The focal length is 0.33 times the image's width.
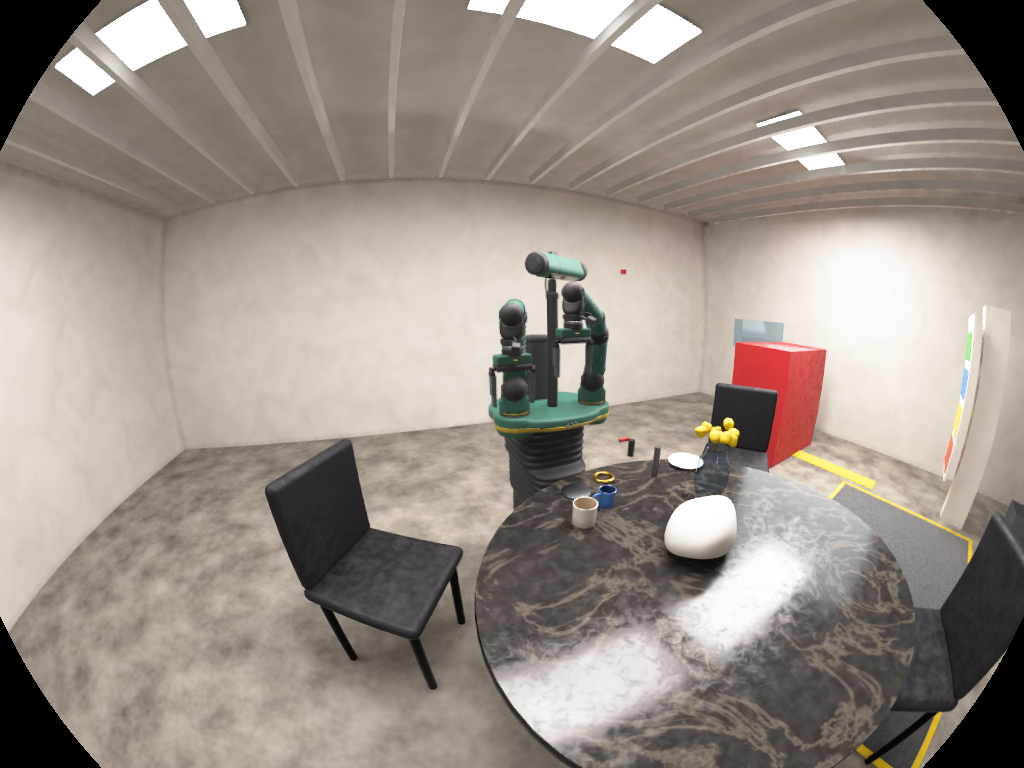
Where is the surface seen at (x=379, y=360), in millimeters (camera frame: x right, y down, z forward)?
(-1600, -284, 3874)

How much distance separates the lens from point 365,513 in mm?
1374

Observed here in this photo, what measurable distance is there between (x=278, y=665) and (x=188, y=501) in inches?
90.05

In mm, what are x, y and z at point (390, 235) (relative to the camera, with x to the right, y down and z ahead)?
(-1449, -1770, 3599)

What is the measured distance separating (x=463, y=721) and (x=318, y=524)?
0.992 m

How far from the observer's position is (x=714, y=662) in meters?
0.497

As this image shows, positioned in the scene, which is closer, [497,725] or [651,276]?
[497,725]

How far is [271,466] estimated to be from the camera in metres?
2.984

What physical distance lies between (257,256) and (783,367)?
19.251 feet

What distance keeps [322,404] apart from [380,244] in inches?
81.41

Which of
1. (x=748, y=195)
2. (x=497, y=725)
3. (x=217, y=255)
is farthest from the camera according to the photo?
(x=748, y=195)

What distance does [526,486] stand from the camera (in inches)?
61.45

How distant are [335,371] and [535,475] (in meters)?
3.216

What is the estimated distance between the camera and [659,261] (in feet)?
16.044

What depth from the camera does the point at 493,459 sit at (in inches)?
132.87

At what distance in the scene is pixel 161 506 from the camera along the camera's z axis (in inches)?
72.31

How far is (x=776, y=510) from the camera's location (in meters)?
1.021

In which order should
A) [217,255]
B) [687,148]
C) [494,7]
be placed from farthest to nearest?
[217,255], [687,148], [494,7]

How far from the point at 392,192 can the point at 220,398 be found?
3.415 meters

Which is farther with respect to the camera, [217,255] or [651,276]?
[651,276]

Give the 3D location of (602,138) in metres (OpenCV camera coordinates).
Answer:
(0.869, -2.357, 2.580)

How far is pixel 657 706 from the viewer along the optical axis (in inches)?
16.77
